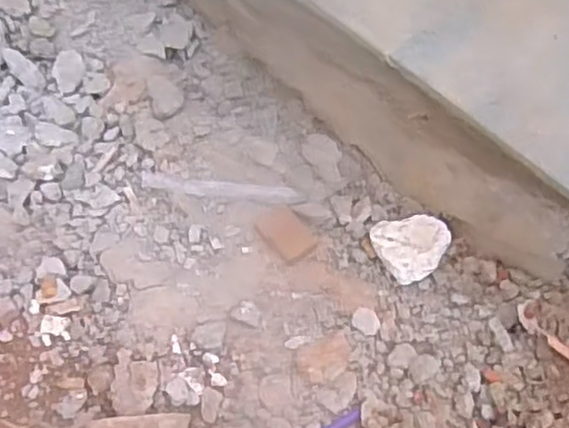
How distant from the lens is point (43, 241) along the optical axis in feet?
2.17

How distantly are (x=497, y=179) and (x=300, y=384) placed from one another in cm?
23.1

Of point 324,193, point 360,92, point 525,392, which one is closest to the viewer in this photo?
point 525,392

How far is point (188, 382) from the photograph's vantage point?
1.951ft

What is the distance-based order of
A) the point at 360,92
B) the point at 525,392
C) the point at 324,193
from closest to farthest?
the point at 525,392
the point at 360,92
the point at 324,193

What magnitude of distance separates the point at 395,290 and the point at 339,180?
123 millimetres

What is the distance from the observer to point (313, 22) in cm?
59.1

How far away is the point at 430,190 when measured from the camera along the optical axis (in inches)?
24.48

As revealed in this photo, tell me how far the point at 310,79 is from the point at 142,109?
18.1 cm

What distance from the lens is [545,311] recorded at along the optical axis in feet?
1.83

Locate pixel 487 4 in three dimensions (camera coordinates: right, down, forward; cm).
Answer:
(16.1, -16.5, 56.2)

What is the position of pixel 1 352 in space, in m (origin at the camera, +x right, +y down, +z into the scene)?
(-0.249, 0.122, 0.619)

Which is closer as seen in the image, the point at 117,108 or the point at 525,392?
the point at 525,392

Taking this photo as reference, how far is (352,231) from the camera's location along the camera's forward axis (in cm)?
65.8

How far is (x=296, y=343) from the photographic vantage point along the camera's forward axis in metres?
0.60

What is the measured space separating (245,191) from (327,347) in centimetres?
17.8

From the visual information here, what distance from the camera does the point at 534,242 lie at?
55.5 cm

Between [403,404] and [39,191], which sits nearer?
[403,404]

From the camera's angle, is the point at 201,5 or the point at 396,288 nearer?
the point at 396,288

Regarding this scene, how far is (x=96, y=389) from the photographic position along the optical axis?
1.956 ft

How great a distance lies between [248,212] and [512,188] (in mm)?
249

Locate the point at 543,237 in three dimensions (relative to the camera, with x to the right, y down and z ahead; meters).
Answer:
(0.200, 0.018, 0.544)

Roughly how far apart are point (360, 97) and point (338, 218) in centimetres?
11.7
